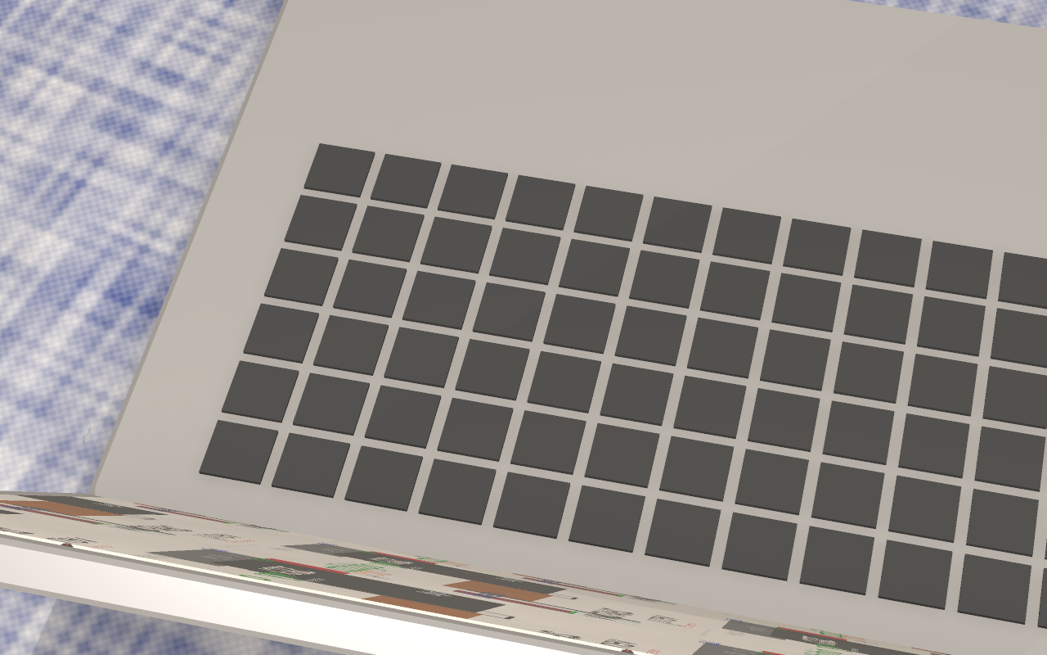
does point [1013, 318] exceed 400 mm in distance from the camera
Yes.
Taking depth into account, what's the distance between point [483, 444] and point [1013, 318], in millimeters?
143
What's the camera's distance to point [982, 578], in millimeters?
547
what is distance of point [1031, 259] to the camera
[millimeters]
604
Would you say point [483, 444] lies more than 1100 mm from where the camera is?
No.
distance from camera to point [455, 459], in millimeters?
573
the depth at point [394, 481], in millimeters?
568
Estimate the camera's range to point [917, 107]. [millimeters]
638
